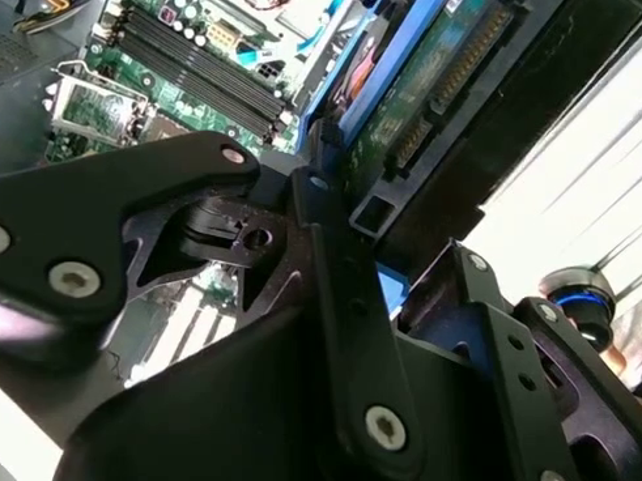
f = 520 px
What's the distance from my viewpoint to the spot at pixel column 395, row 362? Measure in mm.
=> 77 millimeters
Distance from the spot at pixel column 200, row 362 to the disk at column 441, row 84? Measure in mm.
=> 79 millimeters
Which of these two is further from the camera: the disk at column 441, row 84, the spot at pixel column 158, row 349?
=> the spot at pixel column 158, row 349
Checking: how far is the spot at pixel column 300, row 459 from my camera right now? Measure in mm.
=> 65 millimeters
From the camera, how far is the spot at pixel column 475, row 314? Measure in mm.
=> 102 millimeters
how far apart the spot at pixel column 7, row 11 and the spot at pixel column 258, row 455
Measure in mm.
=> 444 millimeters
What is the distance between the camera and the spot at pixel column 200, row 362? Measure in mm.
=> 71 millimeters
